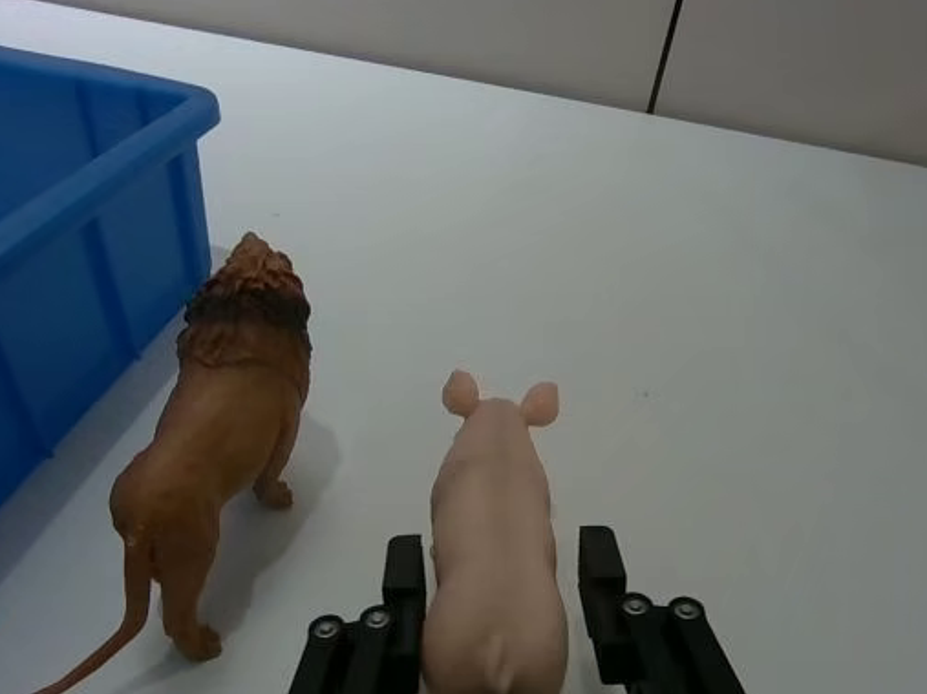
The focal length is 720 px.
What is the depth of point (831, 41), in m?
0.44
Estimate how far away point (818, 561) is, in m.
0.22
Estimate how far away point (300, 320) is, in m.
0.19
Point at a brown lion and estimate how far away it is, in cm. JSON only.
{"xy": [218, 430], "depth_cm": 16.8}
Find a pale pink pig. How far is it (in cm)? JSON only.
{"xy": [496, 536], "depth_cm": 15.9}
